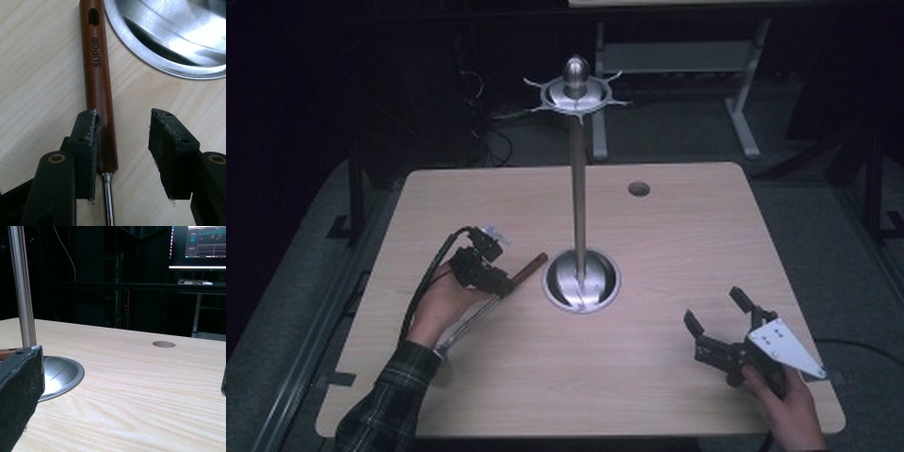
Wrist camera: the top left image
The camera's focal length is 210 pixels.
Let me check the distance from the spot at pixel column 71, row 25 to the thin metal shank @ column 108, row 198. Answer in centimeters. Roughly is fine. Looks like 13 cm.
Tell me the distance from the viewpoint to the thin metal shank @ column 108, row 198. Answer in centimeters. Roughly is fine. Depth: 14 cm.
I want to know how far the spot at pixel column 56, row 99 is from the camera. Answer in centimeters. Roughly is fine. Depth: 15 cm.
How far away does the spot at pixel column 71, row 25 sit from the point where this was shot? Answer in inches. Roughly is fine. Approximately 6 in.
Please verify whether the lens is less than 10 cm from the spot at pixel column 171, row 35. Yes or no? no
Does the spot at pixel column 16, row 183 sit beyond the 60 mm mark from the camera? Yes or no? yes
